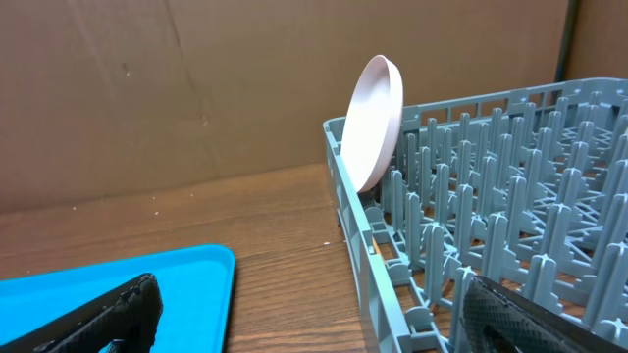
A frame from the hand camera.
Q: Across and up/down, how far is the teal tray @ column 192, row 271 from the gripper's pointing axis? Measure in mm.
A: Left 148mm; down 201mm
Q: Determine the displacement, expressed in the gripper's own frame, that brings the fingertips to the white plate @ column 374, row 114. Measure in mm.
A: Right 88mm; down 39mm; forward 381mm
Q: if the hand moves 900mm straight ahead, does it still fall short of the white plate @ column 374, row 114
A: No
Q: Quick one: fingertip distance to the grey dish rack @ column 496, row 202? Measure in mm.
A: Approx. 380mm
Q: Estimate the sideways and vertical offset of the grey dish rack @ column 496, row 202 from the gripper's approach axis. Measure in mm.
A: Right 229mm; down 124mm
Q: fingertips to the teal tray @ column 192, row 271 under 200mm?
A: No
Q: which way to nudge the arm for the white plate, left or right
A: Right
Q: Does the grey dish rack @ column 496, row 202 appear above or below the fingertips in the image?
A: Above
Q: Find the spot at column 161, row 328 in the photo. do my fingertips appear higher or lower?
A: Higher
